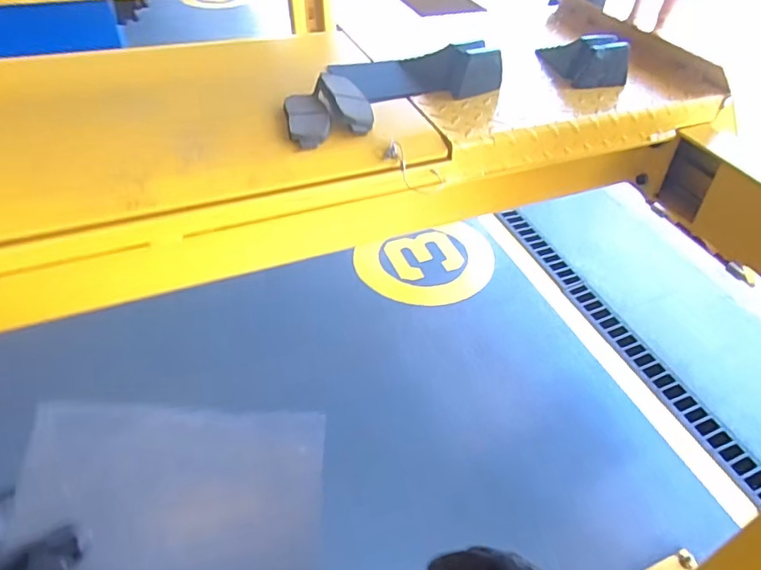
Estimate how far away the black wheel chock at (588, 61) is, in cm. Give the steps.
Opposite edges: (536, 54), (629, 49)
Actual size ≈ 16.0 cm
Size in the image = √((629 - 536)² + (54 - 49)²) = 93 px
Focal length ≈ 530 px
Distance = focal length × actual size / size in the image = 530 × 16.0 / 93 = 91.2 cm
